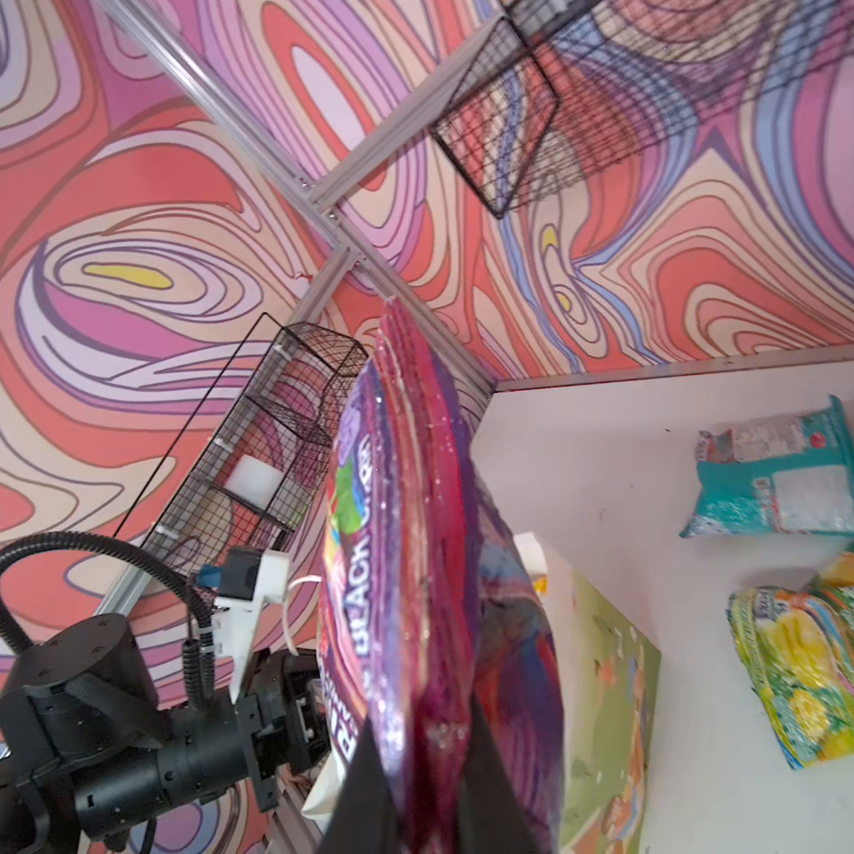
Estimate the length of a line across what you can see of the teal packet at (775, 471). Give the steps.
Physical span ~ 11.9 cm
Edge pixels: (775, 416), (777, 532)
Span in the image = sqrt((777 - 775)**2 + (532 - 416)**2) = 116 px
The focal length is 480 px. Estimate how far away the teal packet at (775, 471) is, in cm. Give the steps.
Distance = focal length * physical span / span in the image = 480 * 11.9 / 116 = 49.2 cm
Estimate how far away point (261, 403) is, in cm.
71.2
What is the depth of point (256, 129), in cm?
71.7
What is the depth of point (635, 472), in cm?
62.3
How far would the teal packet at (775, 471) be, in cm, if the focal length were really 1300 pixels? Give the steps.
Distance = focal length * physical span / span in the image = 1300 * 11.9 / 116 = 133.4 cm
